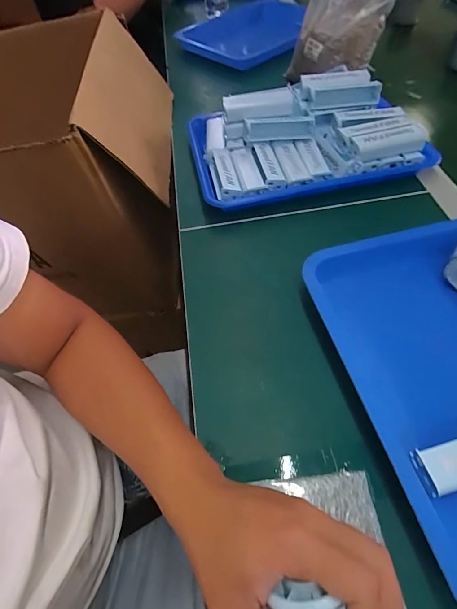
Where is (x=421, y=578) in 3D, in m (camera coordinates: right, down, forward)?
(0.139, 0.198, 0.246)

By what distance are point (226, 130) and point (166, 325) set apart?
0.424 metres

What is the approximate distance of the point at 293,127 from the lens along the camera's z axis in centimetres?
50.9

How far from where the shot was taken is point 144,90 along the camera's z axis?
0.584 meters

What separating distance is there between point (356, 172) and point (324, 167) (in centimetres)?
4.4

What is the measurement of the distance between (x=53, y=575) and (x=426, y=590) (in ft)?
0.913

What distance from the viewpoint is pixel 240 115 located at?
1.663 feet

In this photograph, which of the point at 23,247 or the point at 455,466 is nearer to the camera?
the point at 455,466

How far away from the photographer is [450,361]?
0.362 metres

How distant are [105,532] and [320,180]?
0.483m

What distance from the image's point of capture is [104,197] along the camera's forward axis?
0.477 meters

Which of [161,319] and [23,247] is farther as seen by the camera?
[161,319]

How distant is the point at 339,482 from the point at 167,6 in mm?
1406

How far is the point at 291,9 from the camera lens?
0.846 m

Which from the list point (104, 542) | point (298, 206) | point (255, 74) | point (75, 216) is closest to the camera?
point (104, 542)

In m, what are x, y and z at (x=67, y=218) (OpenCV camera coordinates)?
(-0.249, -0.133, 0.527)

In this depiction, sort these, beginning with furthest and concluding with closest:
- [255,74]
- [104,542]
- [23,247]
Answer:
[255,74]
[104,542]
[23,247]

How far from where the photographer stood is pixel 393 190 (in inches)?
18.78

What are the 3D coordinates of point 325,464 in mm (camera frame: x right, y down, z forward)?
(82, 135, 287)

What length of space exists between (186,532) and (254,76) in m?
0.842

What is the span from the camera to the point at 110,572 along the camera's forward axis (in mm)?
355

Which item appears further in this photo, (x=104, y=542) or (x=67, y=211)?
(x=67, y=211)

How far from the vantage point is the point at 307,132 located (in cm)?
51.0
